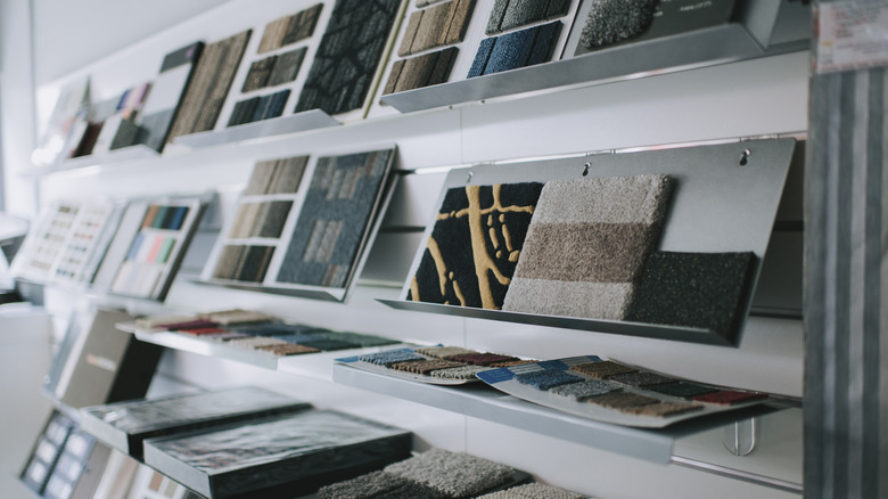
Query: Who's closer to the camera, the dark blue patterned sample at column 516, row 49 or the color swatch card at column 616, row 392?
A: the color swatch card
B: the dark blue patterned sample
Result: A: the color swatch card
